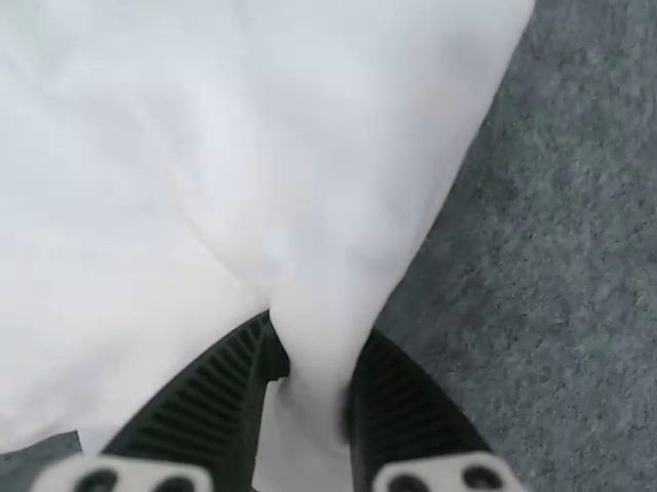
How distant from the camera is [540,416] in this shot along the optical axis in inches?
8.81

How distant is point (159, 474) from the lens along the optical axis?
7.2 centimetres

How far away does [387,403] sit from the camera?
9.4 cm

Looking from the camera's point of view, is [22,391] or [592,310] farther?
[592,310]

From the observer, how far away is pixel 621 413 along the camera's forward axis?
0.24 metres

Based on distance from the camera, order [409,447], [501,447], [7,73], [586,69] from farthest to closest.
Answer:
[501,447] > [586,69] > [7,73] > [409,447]

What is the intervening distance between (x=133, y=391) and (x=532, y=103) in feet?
0.58

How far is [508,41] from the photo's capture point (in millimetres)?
162

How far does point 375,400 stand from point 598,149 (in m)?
0.16

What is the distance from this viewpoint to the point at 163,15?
131 mm

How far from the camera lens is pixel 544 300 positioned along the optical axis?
20.8cm

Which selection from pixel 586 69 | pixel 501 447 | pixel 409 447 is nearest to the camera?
pixel 409 447

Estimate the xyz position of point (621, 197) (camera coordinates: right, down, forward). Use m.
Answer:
(0.128, -0.022, 0.210)

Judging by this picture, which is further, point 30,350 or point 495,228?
point 495,228

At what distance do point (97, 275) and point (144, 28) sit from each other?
0.235 feet

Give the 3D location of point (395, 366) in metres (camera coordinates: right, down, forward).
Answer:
(0.013, 0.027, 0.106)

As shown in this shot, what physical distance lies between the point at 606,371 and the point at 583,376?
0.047ft

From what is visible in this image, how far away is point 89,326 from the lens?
13.7cm

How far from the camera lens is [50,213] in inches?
5.15

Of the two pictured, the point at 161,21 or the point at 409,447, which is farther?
the point at 161,21

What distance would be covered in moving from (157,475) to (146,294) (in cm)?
7.7

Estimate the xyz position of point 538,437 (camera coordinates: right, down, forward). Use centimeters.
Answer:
(9.7, 9.3, 22.7)

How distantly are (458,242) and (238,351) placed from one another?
0.11 m
